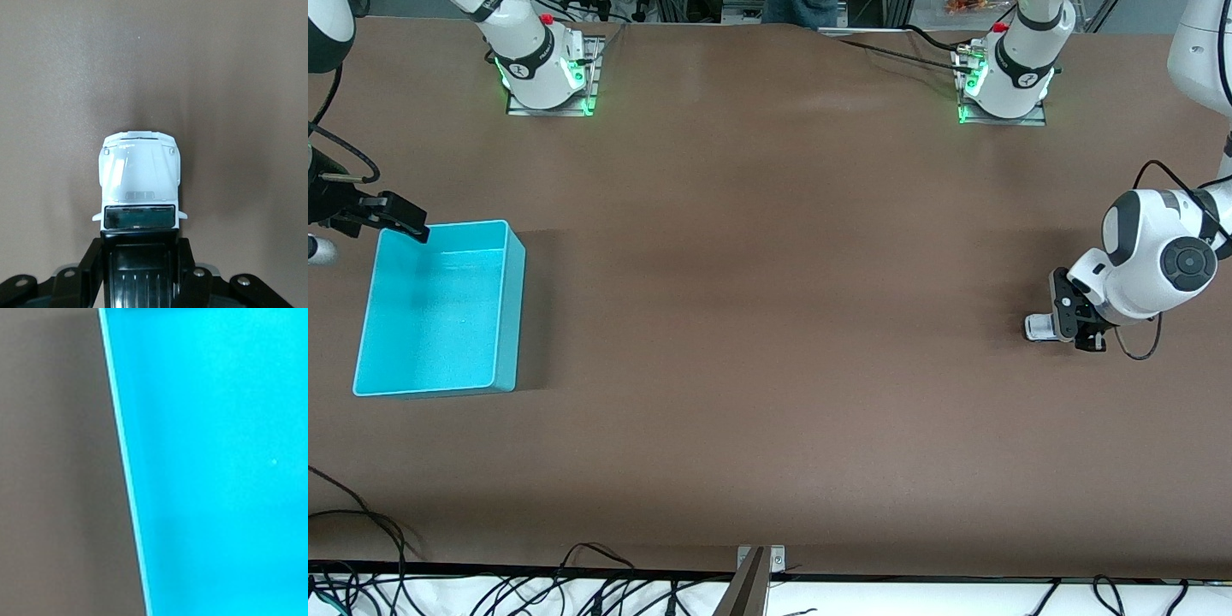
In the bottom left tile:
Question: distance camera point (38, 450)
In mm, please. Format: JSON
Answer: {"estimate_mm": 513}

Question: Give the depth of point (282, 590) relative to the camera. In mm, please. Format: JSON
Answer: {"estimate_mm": 532}

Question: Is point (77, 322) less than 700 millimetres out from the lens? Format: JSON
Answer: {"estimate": true}

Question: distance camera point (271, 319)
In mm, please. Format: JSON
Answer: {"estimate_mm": 501}

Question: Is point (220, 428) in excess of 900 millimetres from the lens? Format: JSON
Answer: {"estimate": false}

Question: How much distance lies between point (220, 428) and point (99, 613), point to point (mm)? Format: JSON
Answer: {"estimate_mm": 193}

